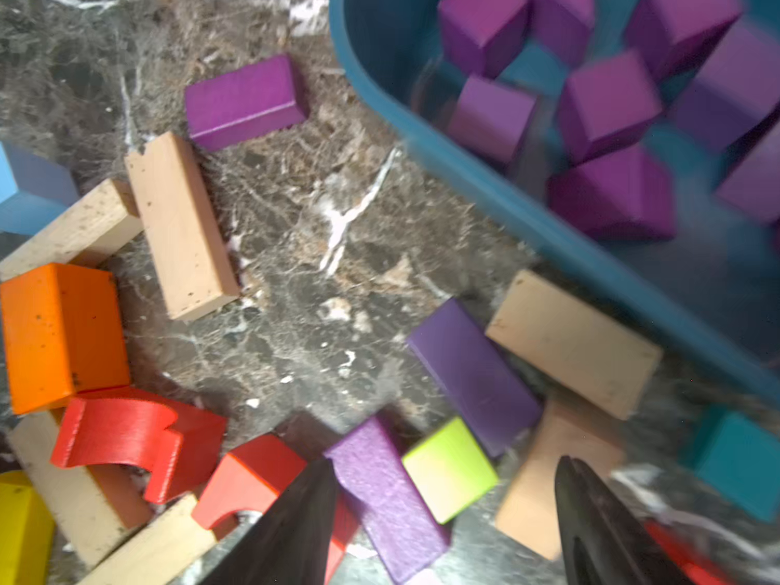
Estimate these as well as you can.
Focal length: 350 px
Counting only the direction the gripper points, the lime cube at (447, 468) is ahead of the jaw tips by 3.7 centimetres.
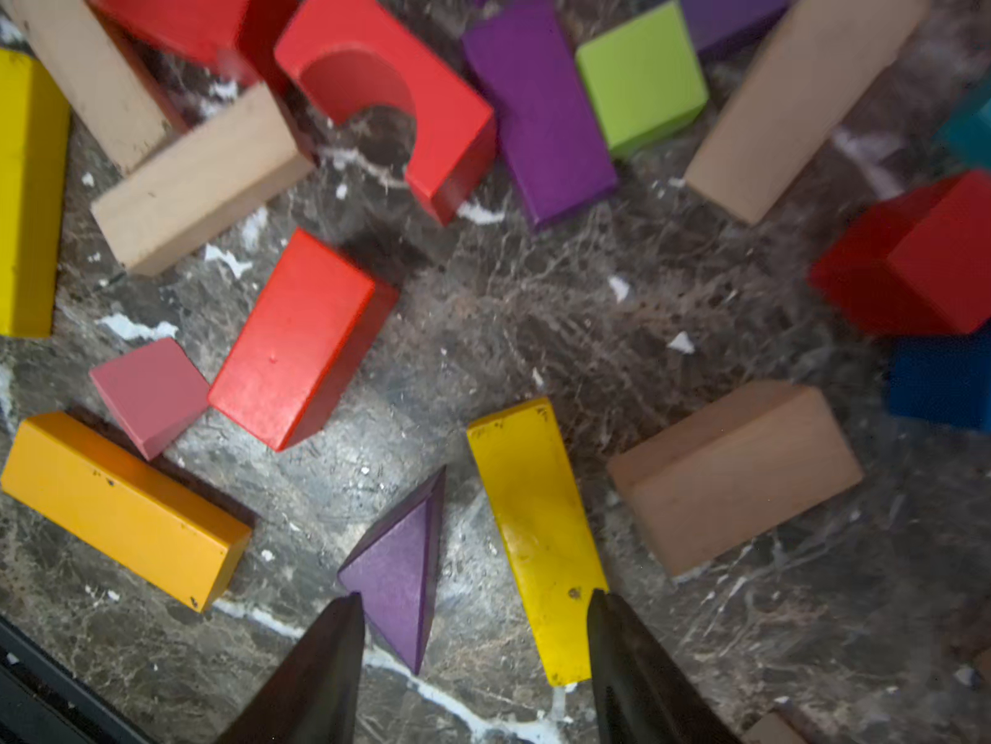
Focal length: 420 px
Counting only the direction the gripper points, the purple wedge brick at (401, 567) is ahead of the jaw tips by 3.0 centimetres.
